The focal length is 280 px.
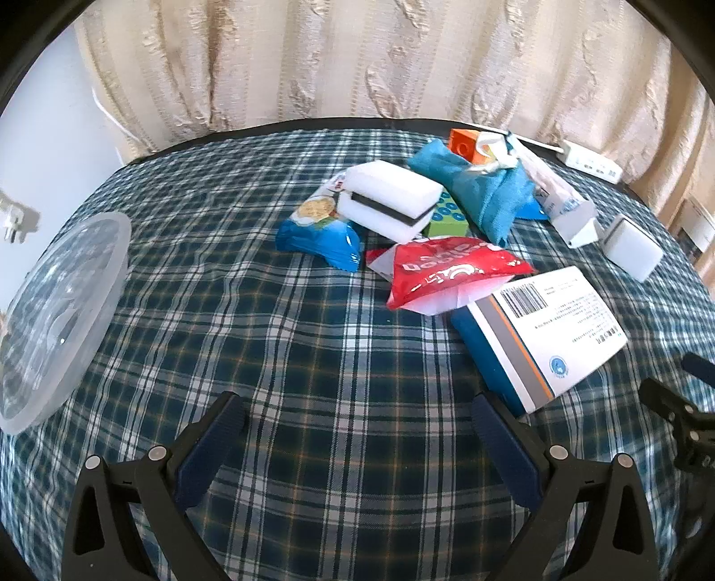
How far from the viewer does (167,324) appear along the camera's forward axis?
13.6cm

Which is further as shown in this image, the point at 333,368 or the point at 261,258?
the point at 261,258

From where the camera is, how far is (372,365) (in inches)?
4.86

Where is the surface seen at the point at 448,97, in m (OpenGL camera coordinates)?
(0.141, 0.342, -0.320)

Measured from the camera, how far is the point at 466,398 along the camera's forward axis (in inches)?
4.45

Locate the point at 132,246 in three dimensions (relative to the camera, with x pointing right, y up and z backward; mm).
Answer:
(-211, 63, -186)

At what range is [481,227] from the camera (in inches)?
6.89

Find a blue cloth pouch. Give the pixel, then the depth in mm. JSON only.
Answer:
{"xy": [483, 188], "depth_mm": 159}

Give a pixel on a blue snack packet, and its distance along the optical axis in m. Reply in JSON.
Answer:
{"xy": [320, 230], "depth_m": 0.153}

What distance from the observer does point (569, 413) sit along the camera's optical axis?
10.4 centimetres

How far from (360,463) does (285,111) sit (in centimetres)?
47.5

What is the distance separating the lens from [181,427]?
103 millimetres

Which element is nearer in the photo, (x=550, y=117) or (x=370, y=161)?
(x=370, y=161)

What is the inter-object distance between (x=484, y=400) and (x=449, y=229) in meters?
0.12

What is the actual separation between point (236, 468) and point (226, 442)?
0.02 meters

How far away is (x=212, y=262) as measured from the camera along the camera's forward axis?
16.5cm

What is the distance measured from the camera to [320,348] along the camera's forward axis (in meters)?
0.13

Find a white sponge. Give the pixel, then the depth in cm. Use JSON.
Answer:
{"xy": [391, 199], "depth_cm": 12.8}

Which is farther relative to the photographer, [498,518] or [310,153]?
[310,153]

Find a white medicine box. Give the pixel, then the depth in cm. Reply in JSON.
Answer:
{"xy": [542, 335], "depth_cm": 10.9}

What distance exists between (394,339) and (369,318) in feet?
0.06

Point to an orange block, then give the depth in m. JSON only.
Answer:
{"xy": [464, 143], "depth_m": 0.196}

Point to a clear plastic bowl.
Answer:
(58, 322)
